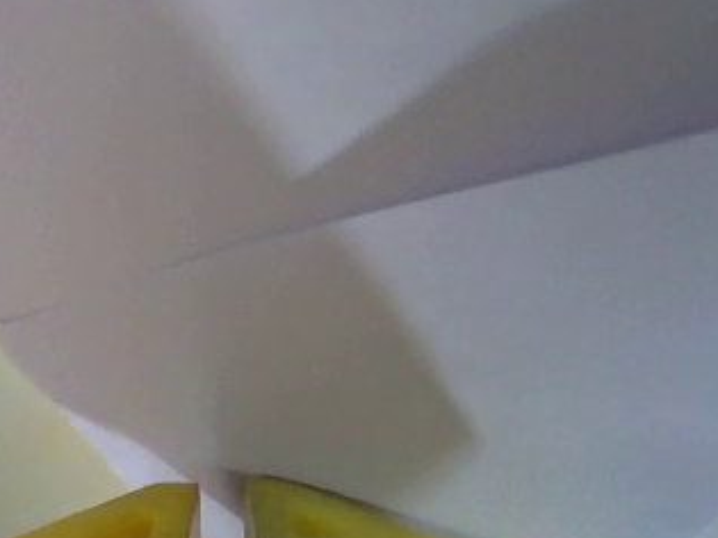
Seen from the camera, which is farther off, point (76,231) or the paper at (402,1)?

point (76,231)

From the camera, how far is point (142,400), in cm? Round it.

10 cm

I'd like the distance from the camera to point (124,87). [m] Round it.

0.07 m

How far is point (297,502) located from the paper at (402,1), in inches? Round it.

2 in

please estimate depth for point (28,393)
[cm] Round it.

14 cm

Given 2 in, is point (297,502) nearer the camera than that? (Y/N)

N

